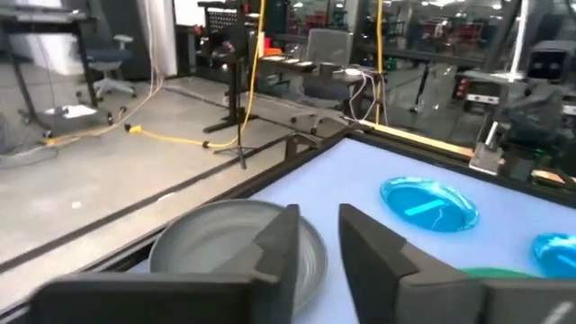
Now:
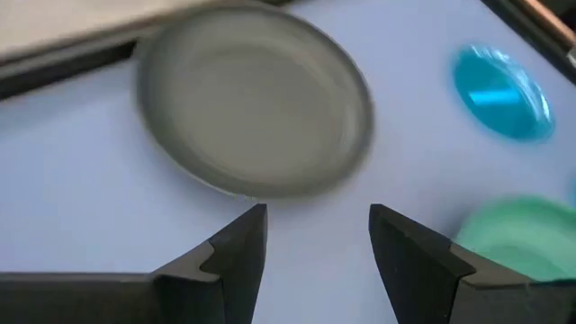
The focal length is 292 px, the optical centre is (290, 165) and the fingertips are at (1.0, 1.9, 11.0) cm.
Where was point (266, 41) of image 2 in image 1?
[235, 221]
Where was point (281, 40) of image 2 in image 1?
[244, 217]
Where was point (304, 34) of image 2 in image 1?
[259, 208]
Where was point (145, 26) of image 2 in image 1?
[159, 232]
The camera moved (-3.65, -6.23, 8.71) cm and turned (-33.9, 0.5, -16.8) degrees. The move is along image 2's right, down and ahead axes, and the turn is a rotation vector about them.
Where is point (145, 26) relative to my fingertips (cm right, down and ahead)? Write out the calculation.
In image 1: (159, 232)
Lens distortion: small, but the parallax is too slight for a reliable depth
Estimated depth ≈ 24.6 cm
Right of the camera ≈ -12.4 cm
Down from the camera ≈ -11.8 cm
From the fingertips = (right, down, depth) - fingertips = (-12.4, -11.8, 24.6) - (1.0, 1.9, 11.0) = (-13.4, -13.7, 13.6) cm
Between the fingers? no
